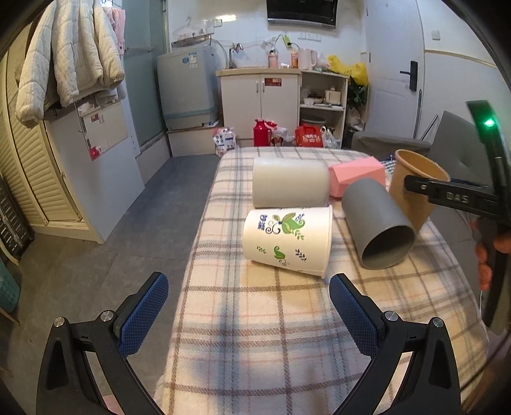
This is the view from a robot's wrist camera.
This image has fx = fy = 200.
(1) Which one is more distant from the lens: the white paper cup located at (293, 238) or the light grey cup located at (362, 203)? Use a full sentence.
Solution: Seen from the camera, of the white paper cup located at (293, 238) and the light grey cup located at (362, 203) the further one is the light grey cup.
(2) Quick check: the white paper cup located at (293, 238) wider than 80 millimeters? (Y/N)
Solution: N
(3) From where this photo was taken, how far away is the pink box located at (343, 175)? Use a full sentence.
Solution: The pink box located at (343, 175) appears at a camera distance of 266 millimeters.
